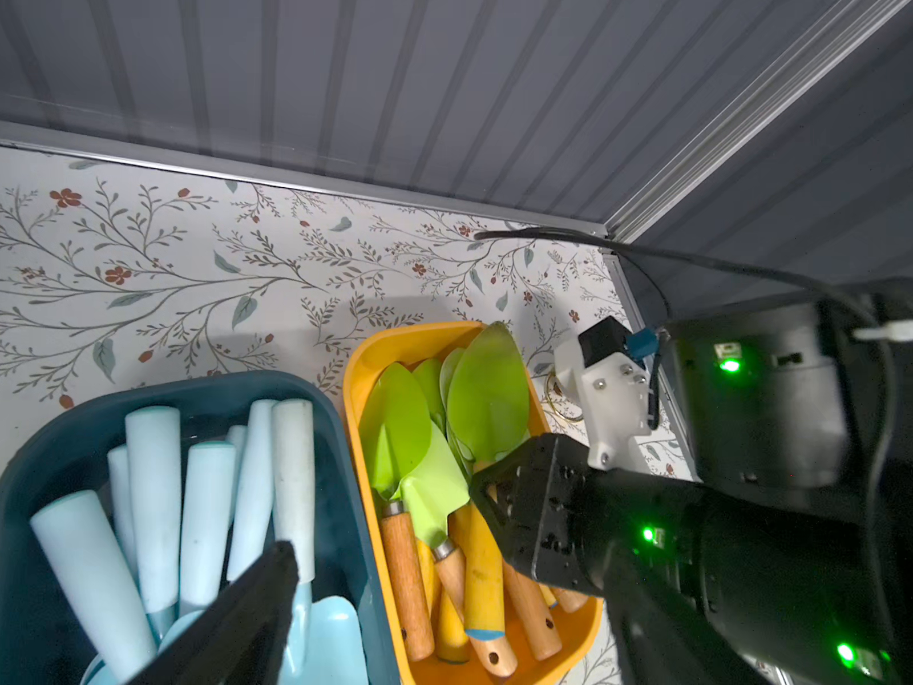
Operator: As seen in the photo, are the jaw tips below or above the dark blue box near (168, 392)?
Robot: below
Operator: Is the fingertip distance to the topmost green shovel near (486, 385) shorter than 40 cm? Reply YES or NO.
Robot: YES
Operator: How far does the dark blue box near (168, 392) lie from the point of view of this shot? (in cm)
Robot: 22.7
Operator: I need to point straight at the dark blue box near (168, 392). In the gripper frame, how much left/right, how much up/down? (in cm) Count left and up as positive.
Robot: [+16.5, -4.0]
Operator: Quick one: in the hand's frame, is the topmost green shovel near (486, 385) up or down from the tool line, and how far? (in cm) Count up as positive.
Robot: -7.8
